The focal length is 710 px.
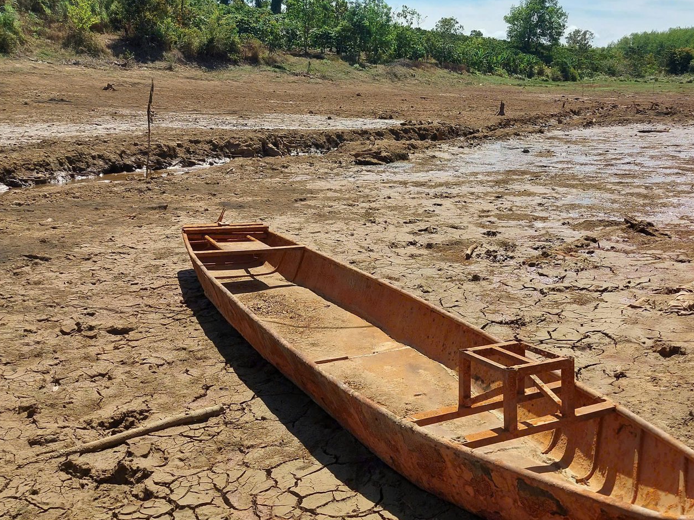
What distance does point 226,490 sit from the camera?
408 cm

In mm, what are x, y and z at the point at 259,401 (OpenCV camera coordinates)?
(-619, 1011, 5120)

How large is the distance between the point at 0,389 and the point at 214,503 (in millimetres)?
2206

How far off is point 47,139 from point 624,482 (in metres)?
12.8

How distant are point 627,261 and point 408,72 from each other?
32.1 meters

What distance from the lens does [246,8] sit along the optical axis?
144ft

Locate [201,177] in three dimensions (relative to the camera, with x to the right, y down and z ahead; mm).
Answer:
(-2579, -1474, 12953)

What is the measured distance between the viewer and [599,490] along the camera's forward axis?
11.5 feet

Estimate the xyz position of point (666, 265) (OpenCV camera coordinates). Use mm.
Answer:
(3650, 65, 7766)

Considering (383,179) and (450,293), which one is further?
(383,179)

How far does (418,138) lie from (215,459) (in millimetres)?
14759

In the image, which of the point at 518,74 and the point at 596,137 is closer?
the point at 596,137

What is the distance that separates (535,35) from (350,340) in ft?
242

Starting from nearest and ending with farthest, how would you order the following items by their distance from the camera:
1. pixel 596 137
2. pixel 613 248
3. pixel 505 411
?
1. pixel 505 411
2. pixel 613 248
3. pixel 596 137

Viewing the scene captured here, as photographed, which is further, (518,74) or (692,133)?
(518,74)

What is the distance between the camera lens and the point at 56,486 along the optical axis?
4.16 m

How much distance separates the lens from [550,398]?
3.84m

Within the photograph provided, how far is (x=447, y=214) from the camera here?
1059 centimetres

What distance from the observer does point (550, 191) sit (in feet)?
40.7

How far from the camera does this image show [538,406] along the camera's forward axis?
4.36 m

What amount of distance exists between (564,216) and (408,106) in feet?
50.8

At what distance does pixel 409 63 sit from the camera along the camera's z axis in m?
41.7

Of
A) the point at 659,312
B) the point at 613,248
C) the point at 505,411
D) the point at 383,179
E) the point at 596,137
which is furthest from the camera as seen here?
the point at 596,137
